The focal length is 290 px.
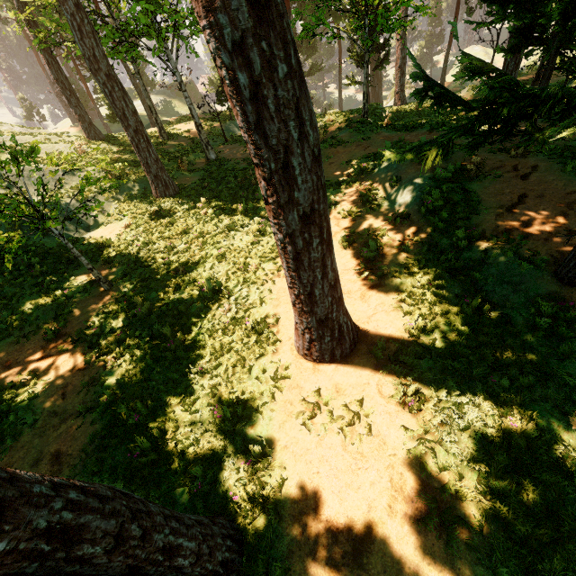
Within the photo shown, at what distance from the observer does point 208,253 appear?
10.7 m

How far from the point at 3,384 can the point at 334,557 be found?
902cm

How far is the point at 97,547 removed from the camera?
7.07 feet

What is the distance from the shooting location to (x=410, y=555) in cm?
368

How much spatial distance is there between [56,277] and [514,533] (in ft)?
46.7

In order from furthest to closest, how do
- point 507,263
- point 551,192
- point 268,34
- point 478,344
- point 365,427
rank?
point 551,192 → point 507,263 → point 478,344 → point 365,427 → point 268,34

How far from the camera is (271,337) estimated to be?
6.98 meters

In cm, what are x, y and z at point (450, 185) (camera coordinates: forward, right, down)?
(868, 490, -308)

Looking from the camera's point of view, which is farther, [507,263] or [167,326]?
[167,326]

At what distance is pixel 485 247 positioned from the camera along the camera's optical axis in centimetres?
683

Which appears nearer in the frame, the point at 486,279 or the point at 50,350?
the point at 486,279

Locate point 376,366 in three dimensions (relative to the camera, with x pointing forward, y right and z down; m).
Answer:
(5.70, 1.75, 1.56)

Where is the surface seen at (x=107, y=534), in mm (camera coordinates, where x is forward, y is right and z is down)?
(2215, -1388, 1893)

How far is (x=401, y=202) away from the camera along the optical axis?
967 cm

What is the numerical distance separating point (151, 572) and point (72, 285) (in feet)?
34.3

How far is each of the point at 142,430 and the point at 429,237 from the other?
857 centimetres

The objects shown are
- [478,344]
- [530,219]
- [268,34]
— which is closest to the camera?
[268,34]

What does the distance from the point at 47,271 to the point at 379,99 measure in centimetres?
4834

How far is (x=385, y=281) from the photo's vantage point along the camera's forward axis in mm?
7363

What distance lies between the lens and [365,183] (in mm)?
11555

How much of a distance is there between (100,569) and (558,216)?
1036cm

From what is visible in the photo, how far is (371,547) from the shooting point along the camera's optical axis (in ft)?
12.6

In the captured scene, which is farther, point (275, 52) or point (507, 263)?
point (507, 263)
